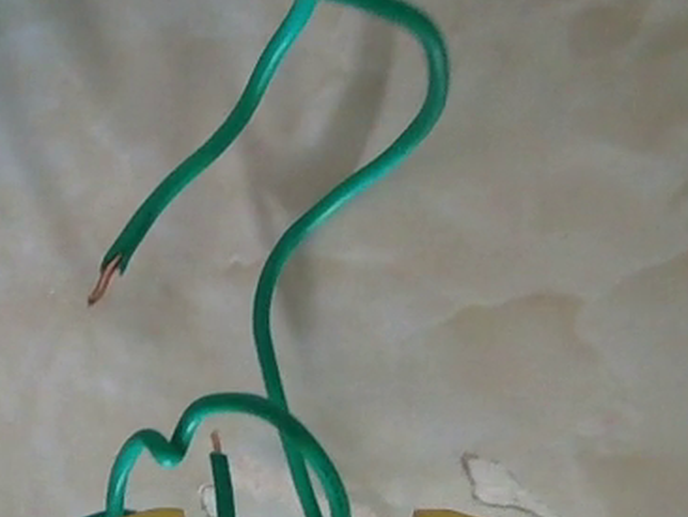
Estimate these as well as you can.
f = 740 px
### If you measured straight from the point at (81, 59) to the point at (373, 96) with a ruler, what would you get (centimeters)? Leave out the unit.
5.9

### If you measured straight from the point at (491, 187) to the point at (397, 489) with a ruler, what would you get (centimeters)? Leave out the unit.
5.0

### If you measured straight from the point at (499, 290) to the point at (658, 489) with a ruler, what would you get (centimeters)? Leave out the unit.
3.5

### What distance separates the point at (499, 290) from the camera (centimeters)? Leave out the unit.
10.9

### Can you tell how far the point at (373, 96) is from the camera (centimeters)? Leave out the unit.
11.4

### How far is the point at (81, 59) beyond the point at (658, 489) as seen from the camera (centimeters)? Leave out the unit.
3.3

